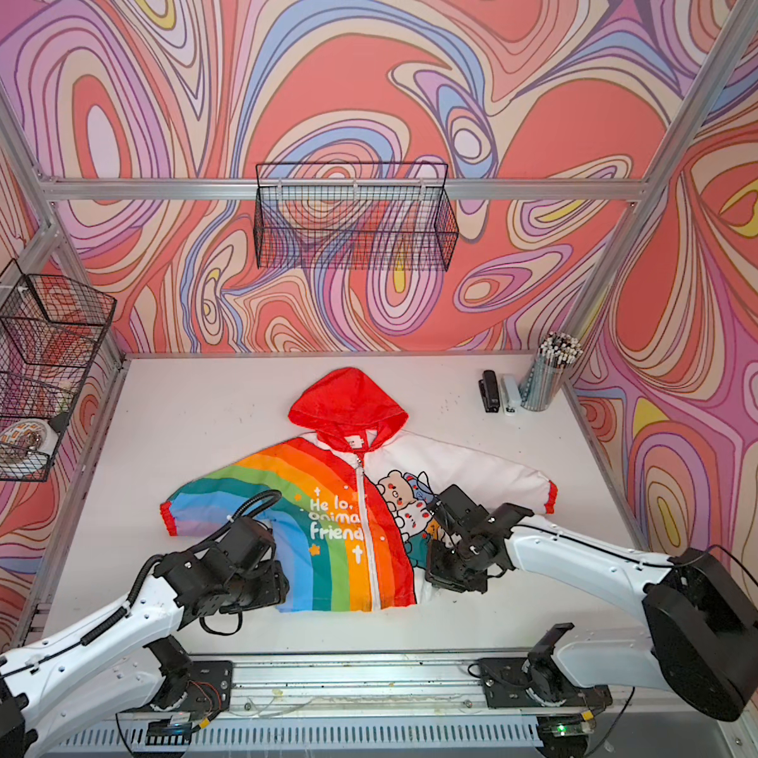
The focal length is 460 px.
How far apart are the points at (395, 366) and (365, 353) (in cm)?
9.6
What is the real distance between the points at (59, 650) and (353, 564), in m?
0.520
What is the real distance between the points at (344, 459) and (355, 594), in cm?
28.0
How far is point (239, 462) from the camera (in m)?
1.006
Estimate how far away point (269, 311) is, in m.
1.164
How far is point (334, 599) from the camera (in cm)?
83.1
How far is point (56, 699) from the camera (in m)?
0.446
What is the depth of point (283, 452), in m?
1.015
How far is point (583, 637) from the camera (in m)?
0.623
